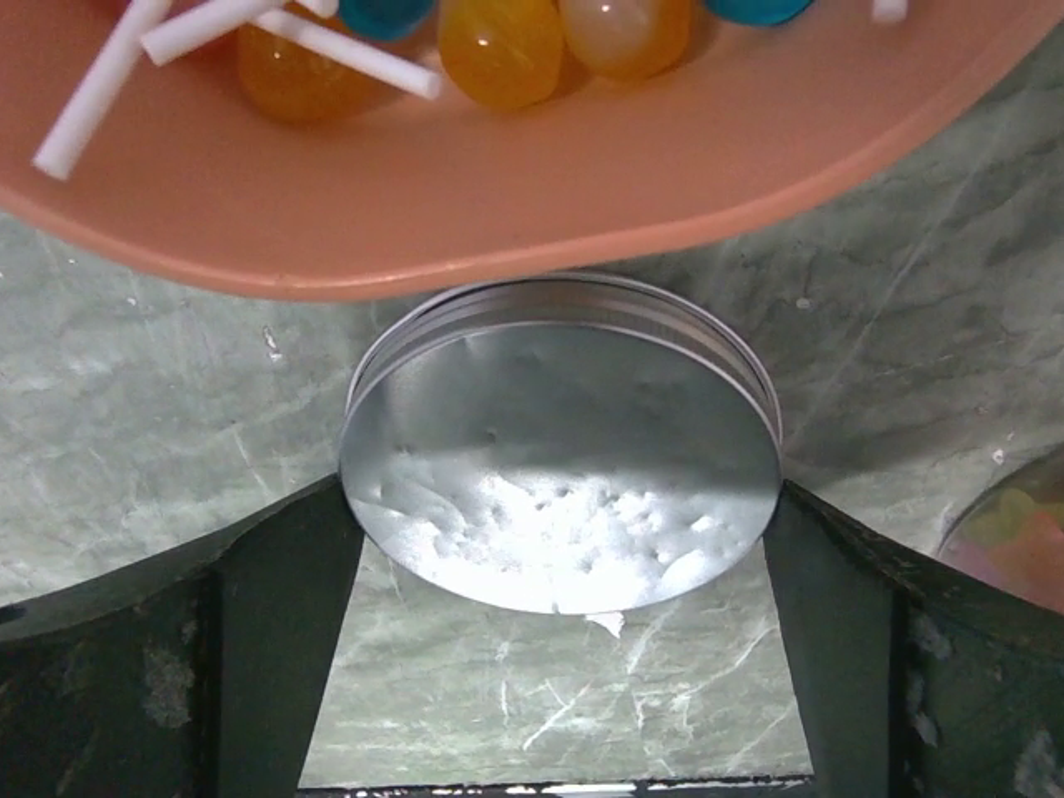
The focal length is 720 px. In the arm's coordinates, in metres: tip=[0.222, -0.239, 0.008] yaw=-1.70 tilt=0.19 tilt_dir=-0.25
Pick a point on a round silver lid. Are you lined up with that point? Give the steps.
Round silver lid: at (564, 474)
Spot straight below the gripper: (560, 487)
Offset right in the picture ≈ 0.001 m
Offset up in the picture ≈ 0.021 m
Picture right, in the arm's axes = (cos(yaw), sin(yaw)) = (cos(-1.70), sin(-1.70)) = (-0.129, -0.992)
Picture up, in the arm's axes = (-sin(yaw), cos(yaw)) = (0.992, -0.129)
Move = offset right × picture right + offset up × picture up = 0.001 × (-0.129, -0.992) + 0.021 × (0.992, -0.129) = (0.021, -0.004) m
Goal = tip + move = (0.222, -0.239) + (0.021, -0.004) = (0.243, -0.243) m
Distance to move = √(0.021² + (-0.004)²) = 0.021 m
Lined up (within 0.02 m)? 0.021 ≥ 0.02, so no
